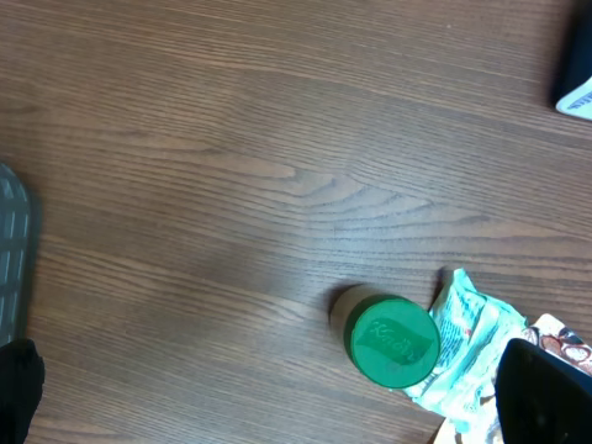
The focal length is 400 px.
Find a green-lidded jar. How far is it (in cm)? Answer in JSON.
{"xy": [385, 328], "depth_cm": 29.1}
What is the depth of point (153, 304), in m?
0.382
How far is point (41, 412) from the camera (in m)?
0.382
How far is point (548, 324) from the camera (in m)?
0.363
